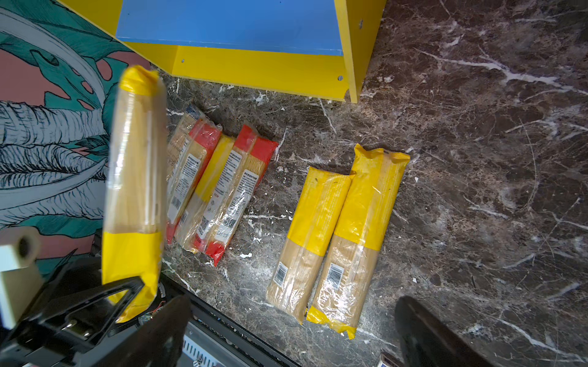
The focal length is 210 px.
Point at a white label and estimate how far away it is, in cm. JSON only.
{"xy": [190, 167], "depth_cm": 46.5}
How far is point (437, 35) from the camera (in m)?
0.354
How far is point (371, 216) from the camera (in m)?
0.347
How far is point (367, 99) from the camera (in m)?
0.389
